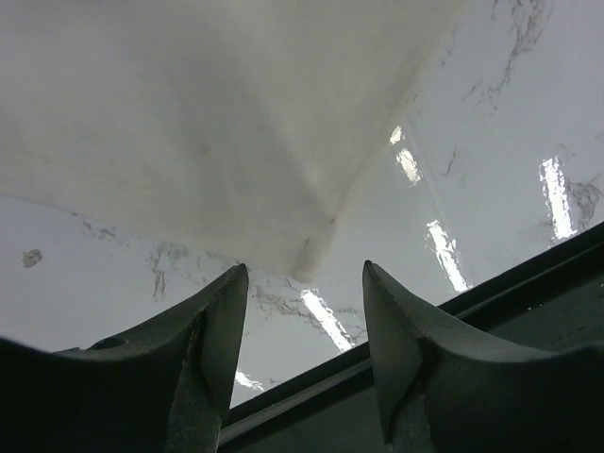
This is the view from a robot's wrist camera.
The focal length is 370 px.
| true distance the spot at (511, 287) to the shirt at (189, 122) | 19.5 centimetres |
| true distance the spot at (285, 154) to the spot at (589, 200) | 16.0 centimetres |
| true distance the spot at (226, 145) to the spot at (241, 188) | 1.9 centimetres |
| true distance the spot at (215, 327) to the spot at (307, 286) | 9.4 centimetres |
| distance from camera to the spot at (511, 287) | 21.4 centimetres |
